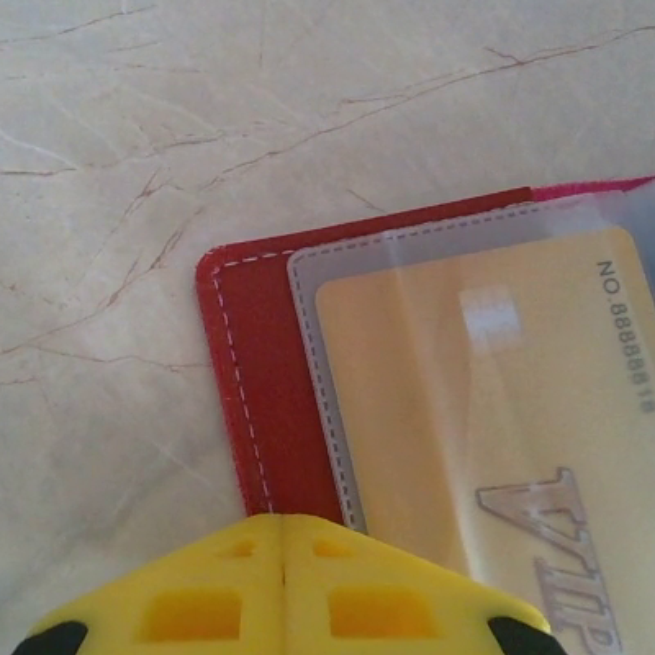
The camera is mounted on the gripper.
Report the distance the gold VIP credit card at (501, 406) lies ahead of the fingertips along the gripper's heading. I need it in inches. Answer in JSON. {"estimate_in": 0.5}
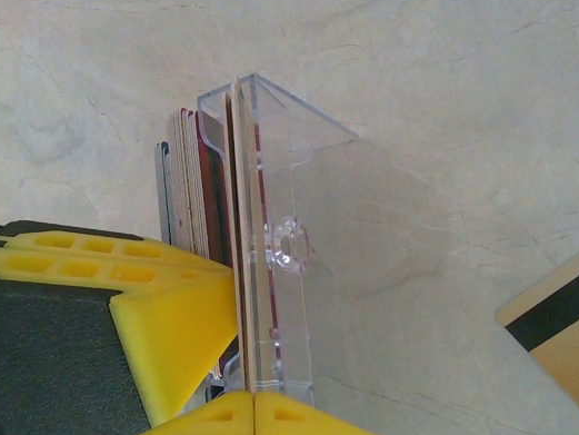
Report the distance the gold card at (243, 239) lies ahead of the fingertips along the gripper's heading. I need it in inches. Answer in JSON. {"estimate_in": 0.8}
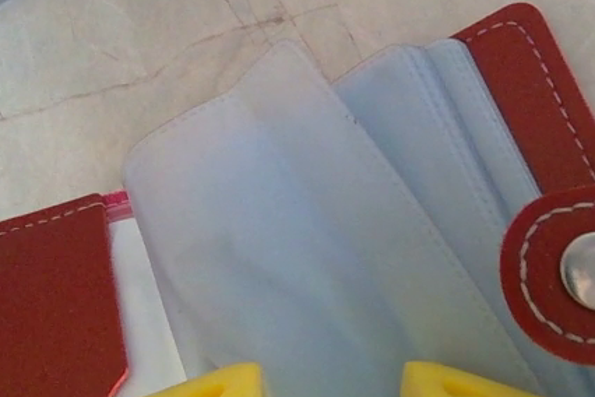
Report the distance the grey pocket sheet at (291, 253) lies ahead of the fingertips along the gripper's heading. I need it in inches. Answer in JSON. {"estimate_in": 0.7}
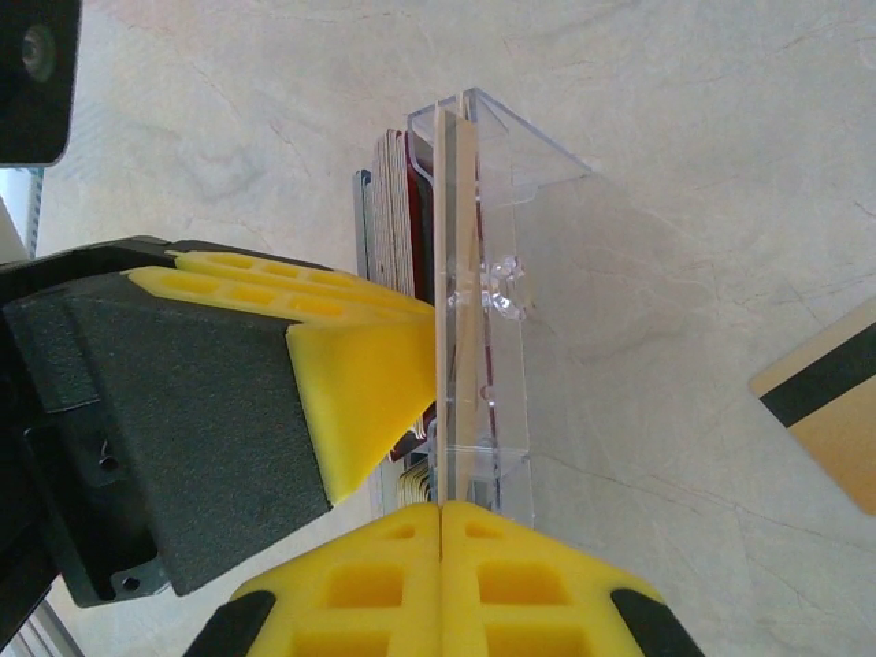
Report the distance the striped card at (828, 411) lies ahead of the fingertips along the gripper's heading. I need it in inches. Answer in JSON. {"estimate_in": 3.1}
